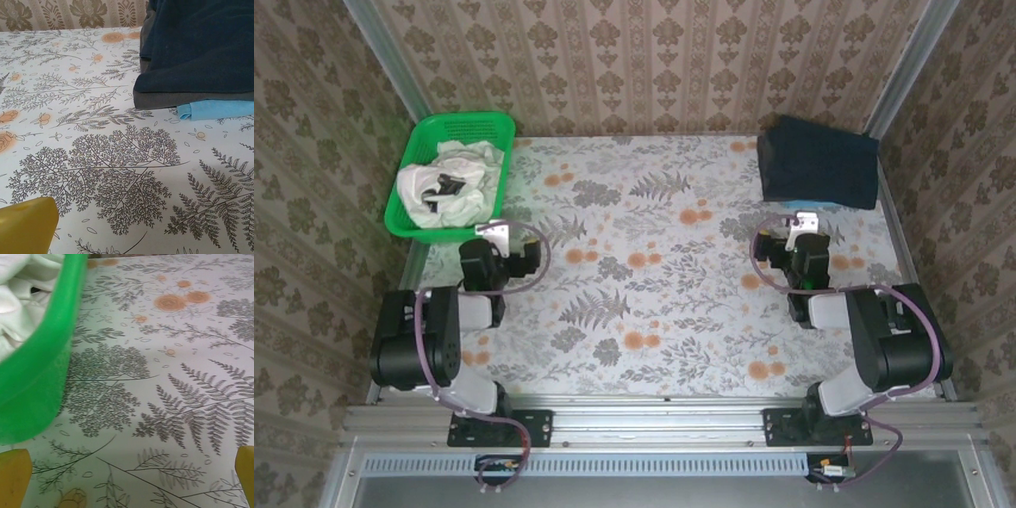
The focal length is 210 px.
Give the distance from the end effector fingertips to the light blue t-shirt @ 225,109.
149 mm
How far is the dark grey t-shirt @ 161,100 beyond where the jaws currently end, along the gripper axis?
139 mm
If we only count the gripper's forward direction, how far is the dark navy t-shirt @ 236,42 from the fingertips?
155 mm
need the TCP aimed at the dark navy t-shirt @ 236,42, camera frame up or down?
up
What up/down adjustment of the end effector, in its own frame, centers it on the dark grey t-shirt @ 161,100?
5 mm up
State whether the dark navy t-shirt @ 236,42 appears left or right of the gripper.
right
